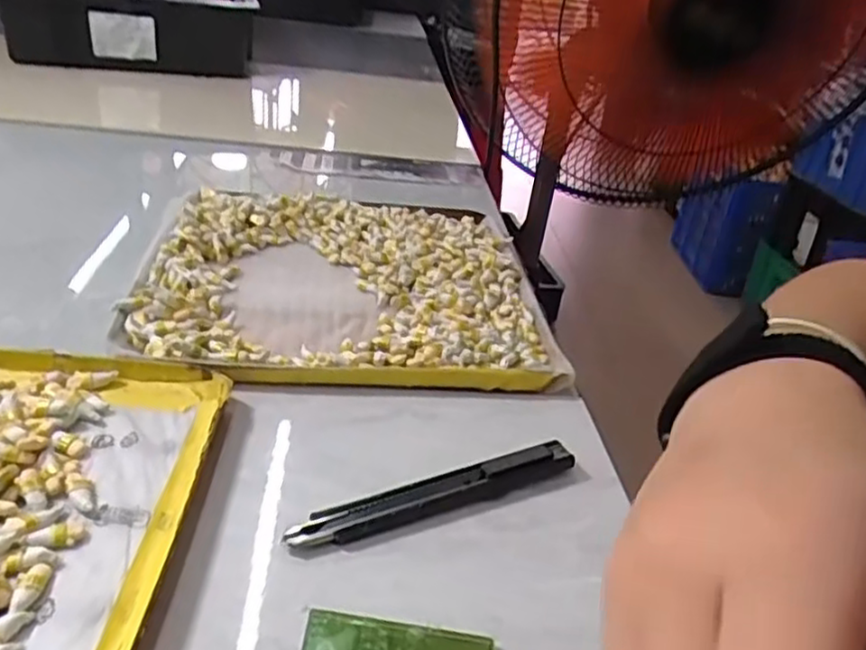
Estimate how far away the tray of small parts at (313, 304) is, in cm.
45.2
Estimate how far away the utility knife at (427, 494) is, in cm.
29.7
